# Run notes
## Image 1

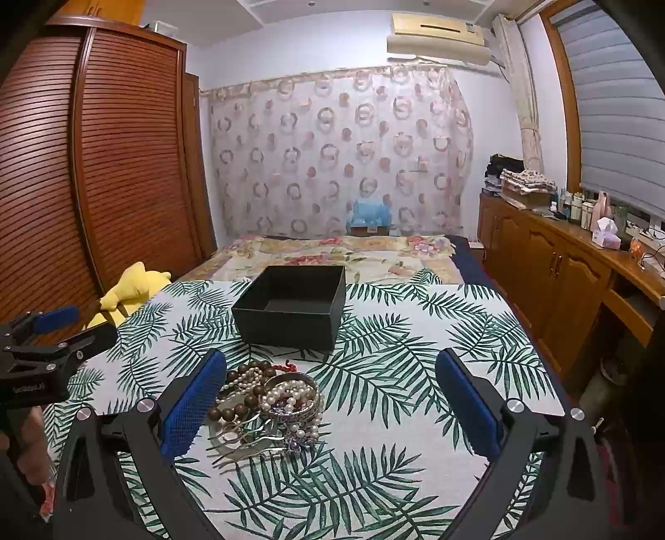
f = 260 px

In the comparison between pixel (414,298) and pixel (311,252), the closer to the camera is pixel (414,298).
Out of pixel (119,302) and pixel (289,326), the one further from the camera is pixel (119,302).
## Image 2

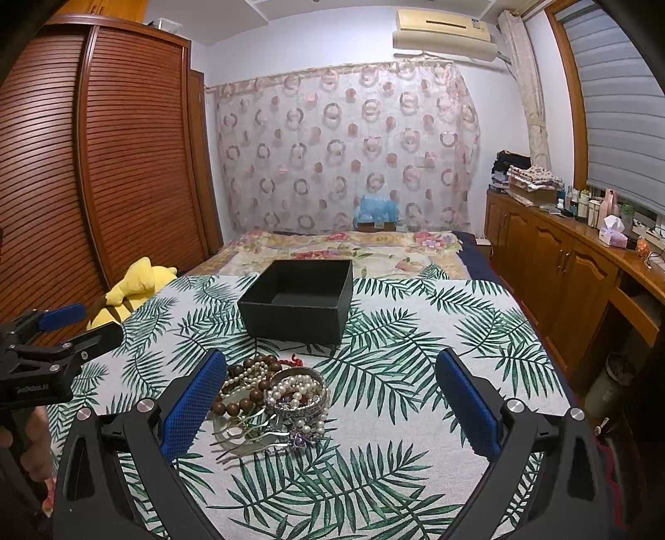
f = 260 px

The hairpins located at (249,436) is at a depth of 198 mm.
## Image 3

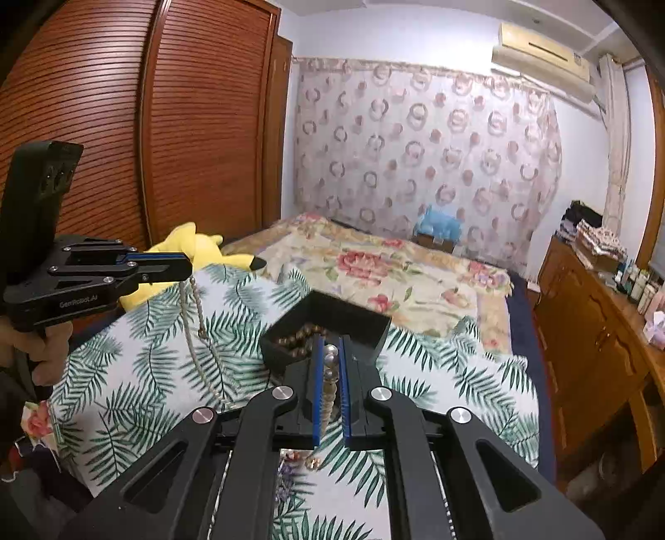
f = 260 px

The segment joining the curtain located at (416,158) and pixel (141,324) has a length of 2040 mm.
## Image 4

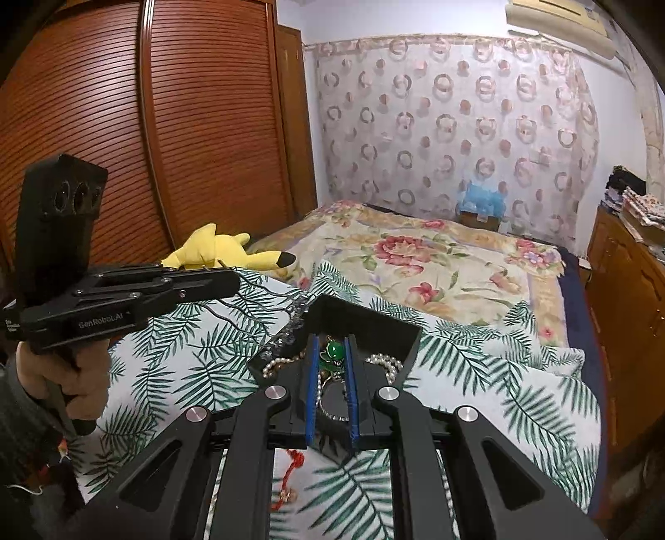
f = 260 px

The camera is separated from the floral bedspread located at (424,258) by 1013 mm.
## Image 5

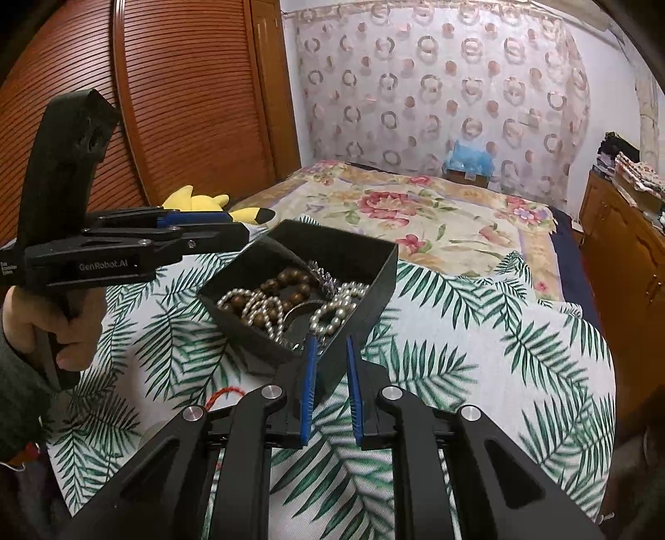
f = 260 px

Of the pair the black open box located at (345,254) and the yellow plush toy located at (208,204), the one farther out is the yellow plush toy.
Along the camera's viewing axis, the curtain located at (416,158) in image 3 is 1789 mm out.
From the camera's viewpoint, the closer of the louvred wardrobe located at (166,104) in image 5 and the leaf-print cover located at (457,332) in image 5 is the leaf-print cover.
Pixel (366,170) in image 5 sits 1330 mm from the camera.
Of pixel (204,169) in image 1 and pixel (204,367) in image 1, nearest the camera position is pixel (204,367) in image 1.
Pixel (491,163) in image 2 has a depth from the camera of 1709 mm.
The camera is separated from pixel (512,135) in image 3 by 1329 mm.
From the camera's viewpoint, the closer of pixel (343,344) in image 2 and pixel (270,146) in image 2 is pixel (343,344) in image 2.
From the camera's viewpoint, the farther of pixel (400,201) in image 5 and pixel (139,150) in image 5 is pixel (400,201) in image 5.
